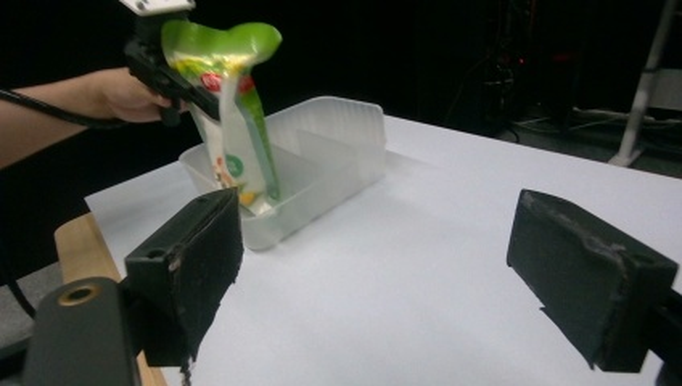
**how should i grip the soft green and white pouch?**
gently by its top edge, without squeezing hard

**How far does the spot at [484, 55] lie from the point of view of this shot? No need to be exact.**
about 150 cm

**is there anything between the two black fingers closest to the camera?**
no, they're open and empty

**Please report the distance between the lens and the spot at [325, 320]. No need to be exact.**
about 30 cm

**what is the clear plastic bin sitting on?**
the white tabletop

